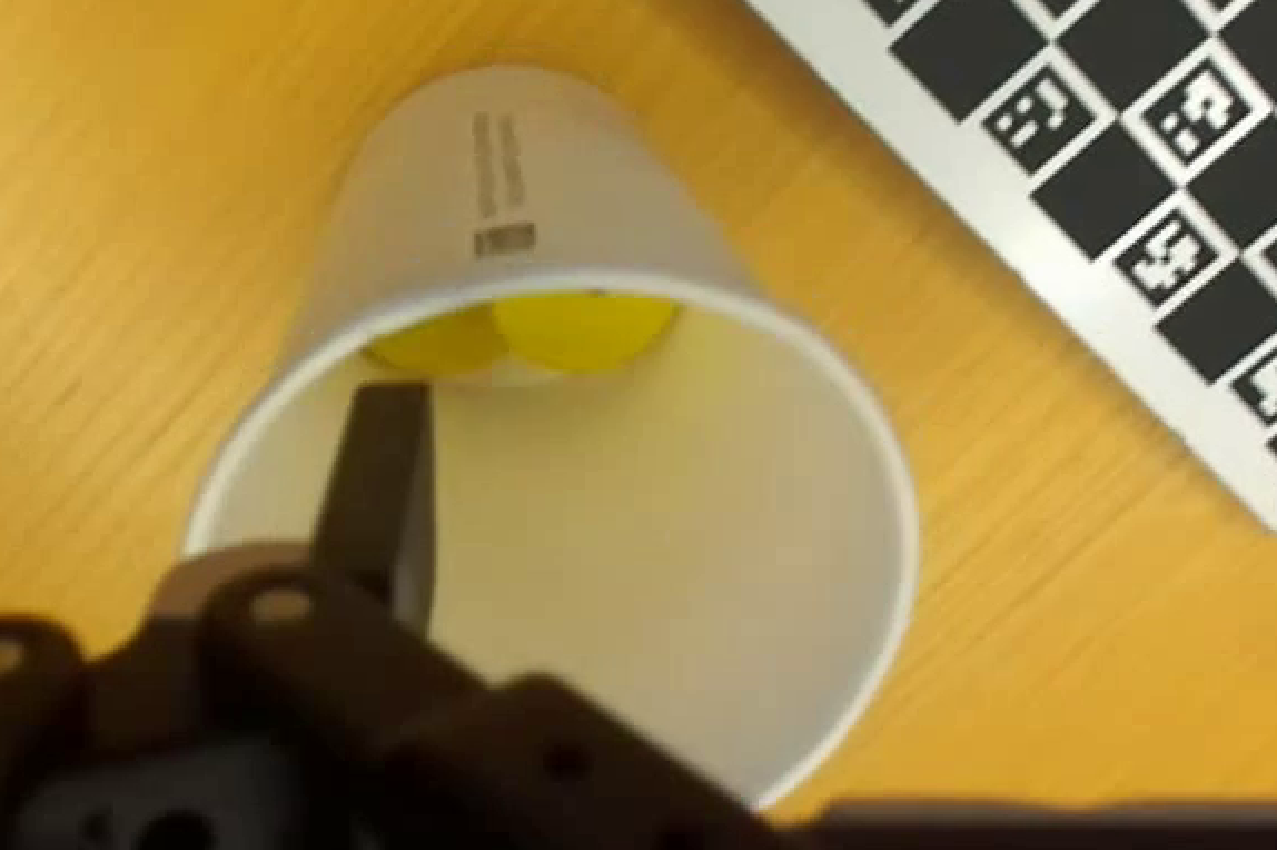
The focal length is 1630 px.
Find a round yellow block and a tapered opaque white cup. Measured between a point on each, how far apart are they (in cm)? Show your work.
Round yellow block: at (577, 334), depth ≈ 28.0 cm
Tapered opaque white cup: at (677, 512), depth ≈ 25.3 cm
Difference across the image ≈ 3.0 cm
Depth difference = 28.0 - 25.3 = 2.7 cm
Total distance = √(difference across the image² + depth difference²) = √(3.0² + 2.7²) = 4.0 cm
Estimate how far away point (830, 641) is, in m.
0.208
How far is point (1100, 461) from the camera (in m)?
0.324
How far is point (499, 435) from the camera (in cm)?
28.5
